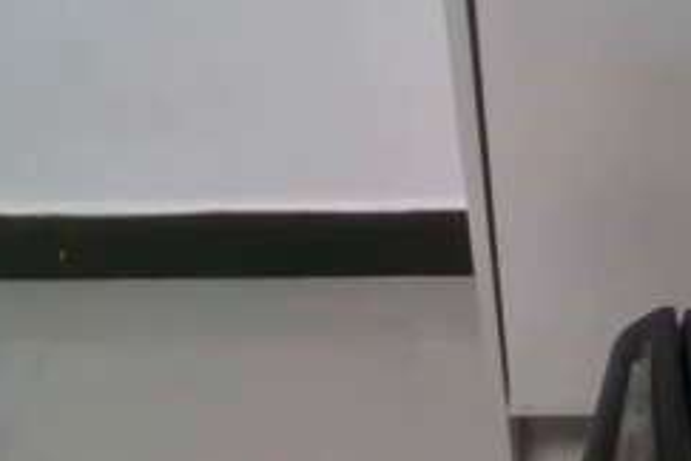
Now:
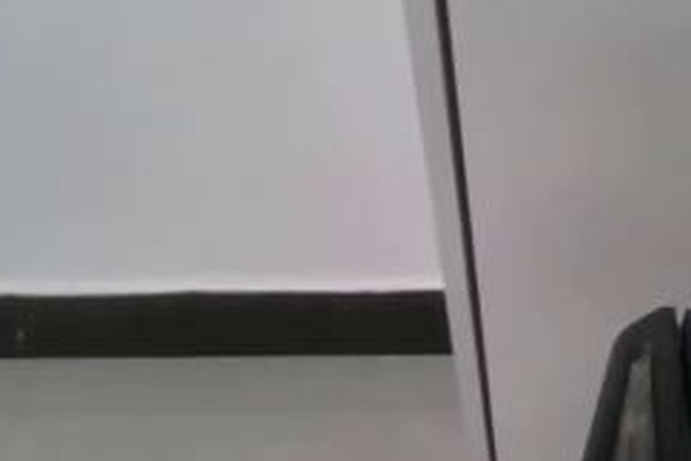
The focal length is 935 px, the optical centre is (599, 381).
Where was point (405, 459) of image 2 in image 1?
[416, 366]
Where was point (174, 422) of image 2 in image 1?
[203, 335]
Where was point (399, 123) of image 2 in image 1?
[411, 48]
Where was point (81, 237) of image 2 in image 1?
[118, 161]
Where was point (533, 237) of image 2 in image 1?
[539, 91]
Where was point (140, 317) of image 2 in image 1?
[171, 238]
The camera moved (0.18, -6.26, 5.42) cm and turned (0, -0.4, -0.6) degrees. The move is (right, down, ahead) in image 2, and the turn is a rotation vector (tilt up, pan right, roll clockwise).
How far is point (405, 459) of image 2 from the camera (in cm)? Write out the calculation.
Match in image 1: (416, 366)
Lens distortion: small
Corrected for the turn = (416, 366) rotated by (0, 0.4, 0.6) degrees = (423, 364)
Parallax in y = 364 − 459 = -95 px
Pixels from centre = 364 − 381 = -17 px
Depth = (focal length × move down − pixels from centre × move ahead) / parallax = (935 × (-6.26) − (-17) × 5.42) / (-95) = (-5853.1 − (-92.14)) / (-95) = -5760.96 / (-95) = 60.6 cm
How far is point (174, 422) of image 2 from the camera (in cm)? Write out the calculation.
Match in image 1: (203, 335)
Lens distortion: small
Corrected for the turn = (203, 335) rotated by (0, 0.4, 0.6) degrees = (211, 331)
Parallax in y = 331 − 422 = -91 px
Pixels from centre = 331 − 381 = -50 px
Depth = (focal length × move down − pixels from centre × move ahead) / parallax = (935 × (-6.26) − (-50) × 5.42) / (-91) = (-5853.1 − (-271)) / (-91) = -5582.1 / (-91) = 61.3 cm
